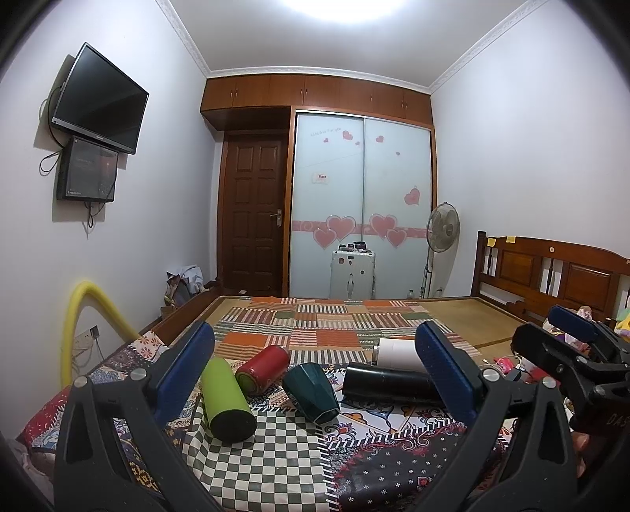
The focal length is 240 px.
Input: Let me check the distance from the fan seen at (442, 232) to the red bottle seen at (262, 369).
(A) 1.92m
(B) 2.75m
Output: A
Input: Find the difference in distance from the camera, the suitcase seen at (352, 273) versus the black flask seen at (388, 384).
(A) 0.93m
(B) 1.66m
(C) 2.98m
Output: B
Input: Tell me whether the white bottle seen at (398, 352) is closer to the camera than the dark green faceted cup seen at (310, 392).
(A) No
(B) Yes
Output: A
Input: Quick one: the lime green bottle seen at (227, 398) or the fan seen at (442, 232), which is farther out from the camera?
(A) the fan
(B) the lime green bottle
Output: A
Input: Please tell me the depth of the red bottle seen at (262, 369) as seen from the camera.
(A) 0.15m
(B) 0.09m
(C) 0.24m
(D) 0.38m
Output: D
Input: does point (191, 211) exceed 4m in distance from the camera
(A) Yes
(B) No
Output: B
Input: How far does the camera sit from point (169, 152)?
(A) 2.72m
(B) 1.66m
(C) 1.02m
(D) 4.44m
Output: B
Input: Please determine whether point (284, 177) is closer to the camera than point (281, 73).
(A) Yes
(B) No
Output: B
